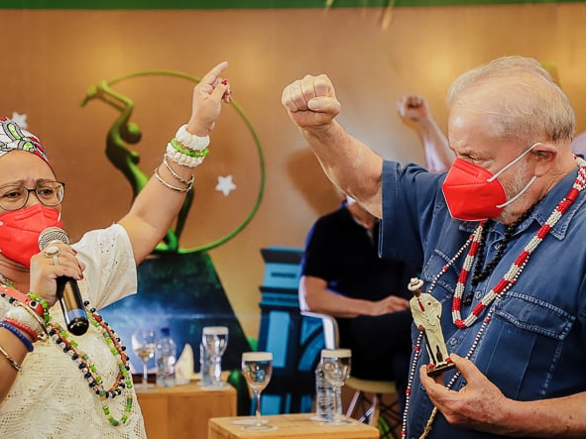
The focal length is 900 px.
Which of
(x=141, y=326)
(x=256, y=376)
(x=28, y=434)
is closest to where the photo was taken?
(x=28, y=434)

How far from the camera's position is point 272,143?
551 centimetres

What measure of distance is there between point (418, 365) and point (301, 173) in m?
3.35

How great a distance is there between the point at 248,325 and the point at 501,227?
11.1 feet

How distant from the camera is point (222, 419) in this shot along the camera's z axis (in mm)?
3474

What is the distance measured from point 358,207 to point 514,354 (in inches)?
129

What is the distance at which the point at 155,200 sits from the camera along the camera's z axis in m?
2.46

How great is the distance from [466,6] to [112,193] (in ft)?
8.05

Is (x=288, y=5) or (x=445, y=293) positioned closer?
(x=445, y=293)

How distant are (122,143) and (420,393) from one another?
3.56 m

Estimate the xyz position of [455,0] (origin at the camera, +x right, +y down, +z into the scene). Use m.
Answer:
(1.01, -1.36, 5.56)

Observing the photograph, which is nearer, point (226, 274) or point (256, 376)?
point (256, 376)

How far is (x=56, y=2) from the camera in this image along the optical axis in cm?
536

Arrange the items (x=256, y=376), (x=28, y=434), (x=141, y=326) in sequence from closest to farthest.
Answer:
(x=28, y=434), (x=256, y=376), (x=141, y=326)

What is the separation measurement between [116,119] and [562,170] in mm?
3679

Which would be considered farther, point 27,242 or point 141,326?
point 141,326

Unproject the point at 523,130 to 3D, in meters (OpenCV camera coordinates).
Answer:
(0.54, -0.21, 2.13)

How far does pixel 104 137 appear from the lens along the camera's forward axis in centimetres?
539

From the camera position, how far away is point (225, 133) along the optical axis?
547 centimetres

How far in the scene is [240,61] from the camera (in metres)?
5.49

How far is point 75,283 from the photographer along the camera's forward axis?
1.90 m

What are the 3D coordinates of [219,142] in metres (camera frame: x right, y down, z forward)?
(-0.45, -0.47, 5.47)

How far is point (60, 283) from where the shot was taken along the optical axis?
6.17ft
